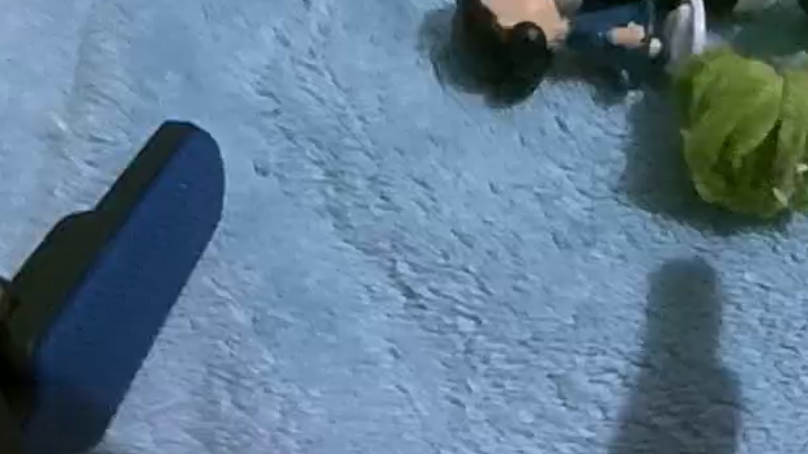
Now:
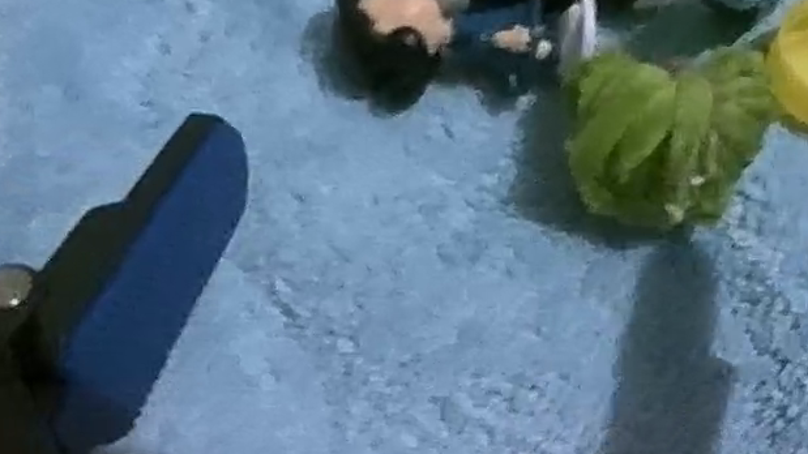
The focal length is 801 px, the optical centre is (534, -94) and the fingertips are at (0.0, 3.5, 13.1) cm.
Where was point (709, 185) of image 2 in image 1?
out of view
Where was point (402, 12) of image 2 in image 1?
[523, 8]
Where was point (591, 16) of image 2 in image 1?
[700, 16]
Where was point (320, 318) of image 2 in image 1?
[443, 299]
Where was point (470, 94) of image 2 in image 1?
[583, 89]
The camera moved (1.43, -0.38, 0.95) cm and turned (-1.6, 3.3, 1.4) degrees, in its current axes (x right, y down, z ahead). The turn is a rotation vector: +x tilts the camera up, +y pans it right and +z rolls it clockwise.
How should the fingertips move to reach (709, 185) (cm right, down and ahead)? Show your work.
Match in image 1: out of view, so can't triangulate
Depth ~ 13.3 cm
Right of the camera ~ 3.1 cm
Down from the camera ~ 4.9 cm
From the fingertips = (right, down, depth) - fingertips = (3.1, 4.9, 13.3) - (0.0, 3.5, 13.1) = (3.1, 1.4, 0.2) cm
Between the fingers? maybe
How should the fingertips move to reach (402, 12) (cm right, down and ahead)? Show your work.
Match in image 1: (523, 8)
Lens distortion: small
Corrected for the turn = (523, 8) rotated by (1.6, -3.3, -1.4) degrees = (479, -14)
Shift in x = 479 - 402 = 77 px
Pixels from centre = 479 - 534 = -55 px
Depth = (focal length * move right - pixels from centre * move ahead) / shift = (801 * 1.43 - (-55) * 0.95) / 77 = (1145.43 - (-52.25)) / 77 = 1197.68 / 77 = 15.6 cm
Right of the camera = (x - centre x) * depth / focal length = (402 - 534) * 15.6 / 801 = -2.6 cm
Down from the camera = (y - centre y) * depth / focal length = (12 - (-94)) * 15.6 / 801 = 2.1 cm
From the fingertips = (right, down, depth) - fingertips = (-2.6, 2.1, 15.6) - (0.0, 3.5, 13.1) = (-2.6, -1.4, 2.5) cm
Between the fingers? no
